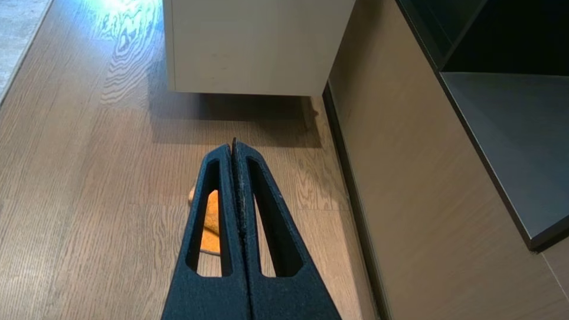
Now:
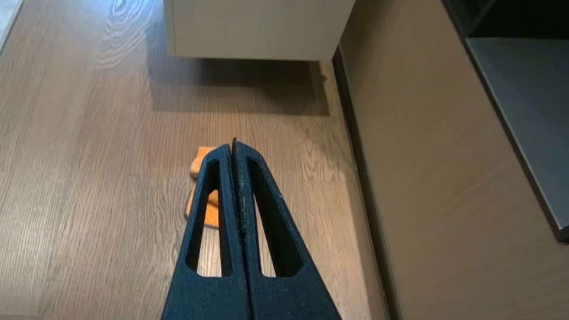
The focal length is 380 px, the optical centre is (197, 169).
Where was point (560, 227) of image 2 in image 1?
[530, 237]
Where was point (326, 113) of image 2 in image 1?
[318, 145]
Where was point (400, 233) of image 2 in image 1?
[391, 256]
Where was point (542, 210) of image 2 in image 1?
[514, 223]
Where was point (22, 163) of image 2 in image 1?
[26, 191]
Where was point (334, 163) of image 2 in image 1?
[327, 192]
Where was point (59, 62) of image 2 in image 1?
[65, 97]
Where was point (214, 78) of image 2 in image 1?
[211, 113]
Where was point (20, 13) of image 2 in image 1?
[29, 52]
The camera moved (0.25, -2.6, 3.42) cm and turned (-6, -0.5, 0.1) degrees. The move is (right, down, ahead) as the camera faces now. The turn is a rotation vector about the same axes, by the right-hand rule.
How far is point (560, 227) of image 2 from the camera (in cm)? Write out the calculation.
In image 1: (530, 237)
Lens distortion: too large to triangulate
Depth: about 35.2 cm
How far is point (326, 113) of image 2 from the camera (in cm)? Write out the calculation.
In image 1: (318, 145)
Lens distortion: small
With the camera's turn undone = (318, 145) rotated by (6, 0.5, -0.1) degrees = (323, 104)
Parallax in y = 104 - 113 = -9 px, too small to triangulate
Depth: about 93.4 cm
